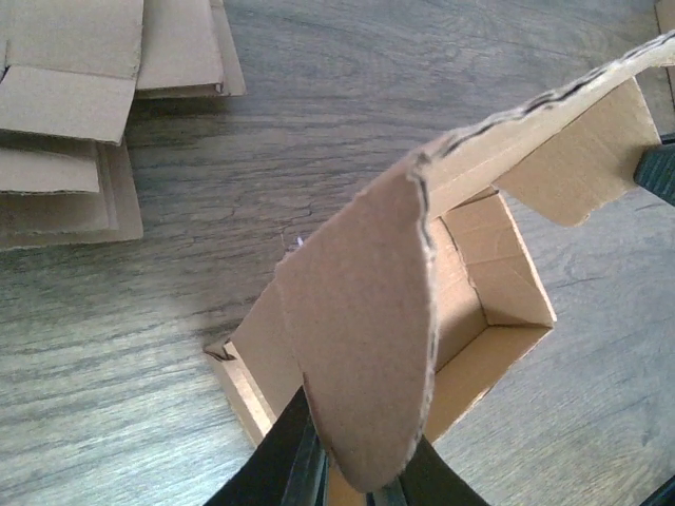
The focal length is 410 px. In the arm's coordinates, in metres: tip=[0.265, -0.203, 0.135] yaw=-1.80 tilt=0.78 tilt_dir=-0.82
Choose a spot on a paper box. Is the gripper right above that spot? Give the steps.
Paper box: pixel (413, 292)
Spot straight below the gripper: (235, 373)
Offset right in the picture: about -0.010 m, ignoring height (the point only appears right of the landing spot because of the viewpoint)
Offset up in the picture: about 0.022 m
Picture right, in the arm's axes = (cos(yaw), sin(yaw)) = (cos(-1.80), sin(-1.80)) = (-0.227, -0.974)
Picture up, in the arm's axes = (-sin(yaw), cos(yaw)) = (0.974, -0.227)
Move = offset right * picture right + offset up * picture up = -0.010 * (-0.227, -0.974) + 0.022 * (0.974, -0.227) = (0.024, 0.005) m
Goal = tip + move = (0.265, -0.203) + (0.024, 0.005) = (0.289, -0.198) m
Distance to move = sqrt(0.024^2 + 0.005^2) = 0.025 m
Lined up (within 0.02 m)? 0.025 >= 0.02, so no
